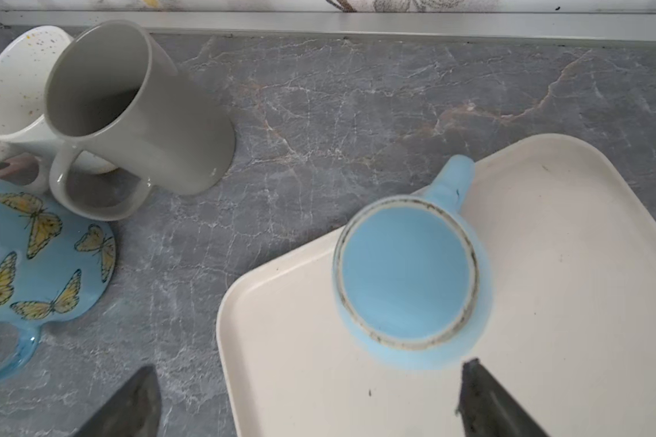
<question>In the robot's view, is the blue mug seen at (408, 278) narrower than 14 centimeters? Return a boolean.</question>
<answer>true</answer>
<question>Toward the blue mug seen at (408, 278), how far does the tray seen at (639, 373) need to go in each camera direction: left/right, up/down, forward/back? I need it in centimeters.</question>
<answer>left by 13.5 / up by 5.9 / back by 4.7</answer>
